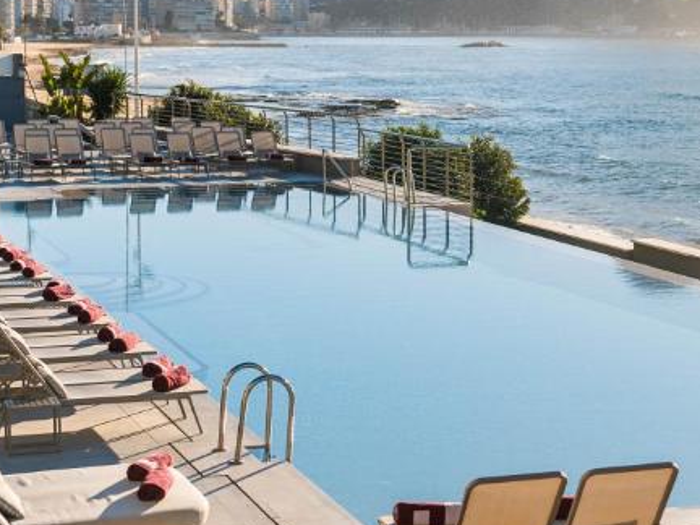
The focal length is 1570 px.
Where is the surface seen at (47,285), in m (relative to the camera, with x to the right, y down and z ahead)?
(-2.18, 0.16, 11.70)

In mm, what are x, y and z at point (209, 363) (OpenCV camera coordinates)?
(-1049, 759, 12074)

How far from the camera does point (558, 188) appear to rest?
2219 inches

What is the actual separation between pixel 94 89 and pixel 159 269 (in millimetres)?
17245

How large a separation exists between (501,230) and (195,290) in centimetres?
524

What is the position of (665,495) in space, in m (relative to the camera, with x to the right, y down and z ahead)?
(1.20, 0.89, 5.96)

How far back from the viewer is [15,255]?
1309 centimetres

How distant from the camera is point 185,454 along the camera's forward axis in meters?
8.84

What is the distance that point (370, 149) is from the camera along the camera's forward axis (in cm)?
2495

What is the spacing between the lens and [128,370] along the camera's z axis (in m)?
9.77

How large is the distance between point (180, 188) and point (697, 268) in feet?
30.7

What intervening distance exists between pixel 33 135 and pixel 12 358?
14677 mm

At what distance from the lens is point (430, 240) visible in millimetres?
18547

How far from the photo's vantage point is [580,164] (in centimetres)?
6449

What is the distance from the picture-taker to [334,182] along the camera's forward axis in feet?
76.2

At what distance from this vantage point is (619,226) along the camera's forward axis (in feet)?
149

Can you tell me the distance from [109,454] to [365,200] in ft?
42.8
